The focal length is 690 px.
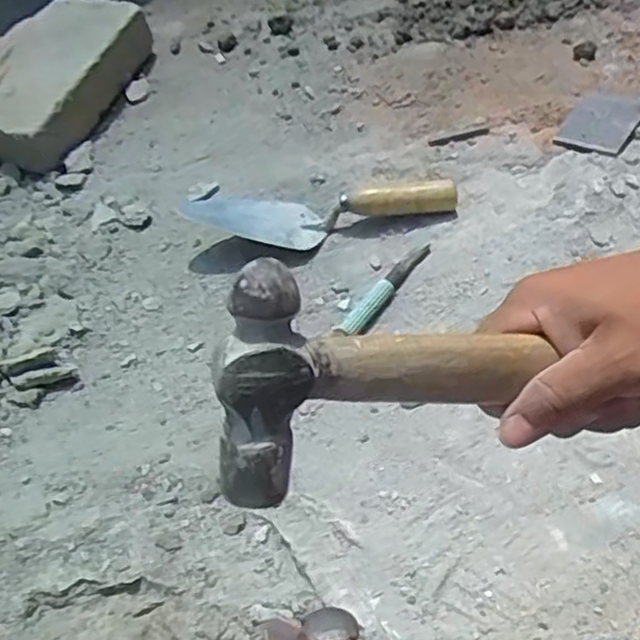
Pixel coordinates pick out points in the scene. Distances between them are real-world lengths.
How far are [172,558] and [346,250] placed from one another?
383mm

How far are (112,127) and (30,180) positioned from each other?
0.14 metres

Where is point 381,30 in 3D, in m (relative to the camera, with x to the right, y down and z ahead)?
(0.095, -0.442, 1.087)

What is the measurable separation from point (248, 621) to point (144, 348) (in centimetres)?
32.3

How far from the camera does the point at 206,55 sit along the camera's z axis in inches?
44.20

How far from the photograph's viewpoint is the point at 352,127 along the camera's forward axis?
96.3 centimetres

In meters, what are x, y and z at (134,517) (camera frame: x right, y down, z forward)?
(-0.163, 0.173, 0.604)

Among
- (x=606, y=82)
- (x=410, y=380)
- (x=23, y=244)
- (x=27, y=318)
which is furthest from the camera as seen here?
(x=606, y=82)

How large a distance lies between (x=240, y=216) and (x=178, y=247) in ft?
0.29

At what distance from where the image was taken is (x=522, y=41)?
106.2cm

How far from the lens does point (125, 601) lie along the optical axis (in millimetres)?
563

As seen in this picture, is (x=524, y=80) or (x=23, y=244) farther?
(x=524, y=80)

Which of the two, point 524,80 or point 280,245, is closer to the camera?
point 280,245

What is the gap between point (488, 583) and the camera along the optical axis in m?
0.52

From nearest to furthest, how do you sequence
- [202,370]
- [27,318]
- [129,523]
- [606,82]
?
[129,523] < [202,370] < [27,318] < [606,82]

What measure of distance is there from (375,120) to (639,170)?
353 millimetres

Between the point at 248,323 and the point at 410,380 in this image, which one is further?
the point at 410,380

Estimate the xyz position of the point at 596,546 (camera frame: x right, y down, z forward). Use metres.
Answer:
(0.216, 0.177, 0.525)

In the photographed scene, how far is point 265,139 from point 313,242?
23.9cm

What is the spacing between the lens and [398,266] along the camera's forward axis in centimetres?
74.6

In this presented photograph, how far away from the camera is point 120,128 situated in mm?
1039

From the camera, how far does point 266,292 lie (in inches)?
9.86

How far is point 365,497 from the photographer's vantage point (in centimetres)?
57.7
